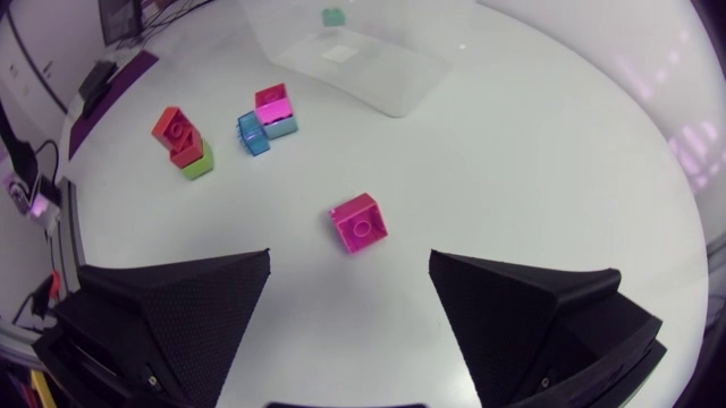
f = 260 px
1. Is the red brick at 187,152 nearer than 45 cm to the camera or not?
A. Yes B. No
A
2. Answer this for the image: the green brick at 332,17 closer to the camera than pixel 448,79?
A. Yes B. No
A
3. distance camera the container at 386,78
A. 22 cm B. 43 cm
A
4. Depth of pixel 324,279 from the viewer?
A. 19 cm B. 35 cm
A
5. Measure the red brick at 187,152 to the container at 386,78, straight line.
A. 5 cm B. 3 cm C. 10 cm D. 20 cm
D
